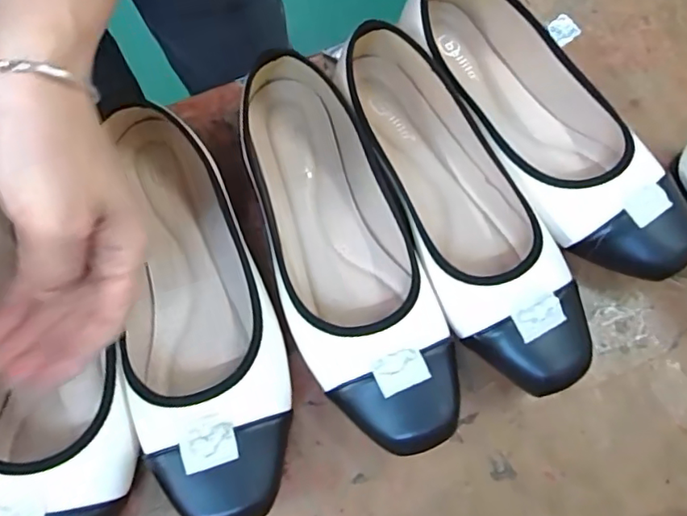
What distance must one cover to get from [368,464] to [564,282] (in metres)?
0.152

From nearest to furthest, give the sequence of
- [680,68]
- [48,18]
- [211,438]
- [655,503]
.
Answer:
[48,18] < [211,438] < [655,503] < [680,68]

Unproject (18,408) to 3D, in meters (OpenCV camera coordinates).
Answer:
(-0.180, 0.083, 0.306)

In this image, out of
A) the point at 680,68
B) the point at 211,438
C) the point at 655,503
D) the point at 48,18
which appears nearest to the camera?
the point at 48,18

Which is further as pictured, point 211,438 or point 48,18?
point 211,438

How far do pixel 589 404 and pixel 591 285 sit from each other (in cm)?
7.5

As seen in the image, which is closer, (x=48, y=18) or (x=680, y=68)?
(x=48, y=18)

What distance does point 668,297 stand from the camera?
0.357 meters

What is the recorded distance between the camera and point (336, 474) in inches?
12.39

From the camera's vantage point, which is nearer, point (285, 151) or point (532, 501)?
point (532, 501)

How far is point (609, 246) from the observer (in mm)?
333

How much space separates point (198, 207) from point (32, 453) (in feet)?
0.541

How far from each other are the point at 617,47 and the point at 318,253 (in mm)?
281

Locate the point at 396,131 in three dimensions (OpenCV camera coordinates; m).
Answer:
(0.035, -0.084, 0.367)

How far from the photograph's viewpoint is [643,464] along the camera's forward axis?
32.0 cm

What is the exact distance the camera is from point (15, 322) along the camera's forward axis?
251 mm

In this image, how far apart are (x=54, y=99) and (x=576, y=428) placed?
317 millimetres

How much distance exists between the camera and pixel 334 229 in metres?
0.348

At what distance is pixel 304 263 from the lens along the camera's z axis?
342 millimetres

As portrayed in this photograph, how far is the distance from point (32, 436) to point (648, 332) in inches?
14.45

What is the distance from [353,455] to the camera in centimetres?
31.8

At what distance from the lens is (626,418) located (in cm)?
33.0

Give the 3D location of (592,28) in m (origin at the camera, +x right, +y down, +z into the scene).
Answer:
(0.190, -0.176, 0.423)
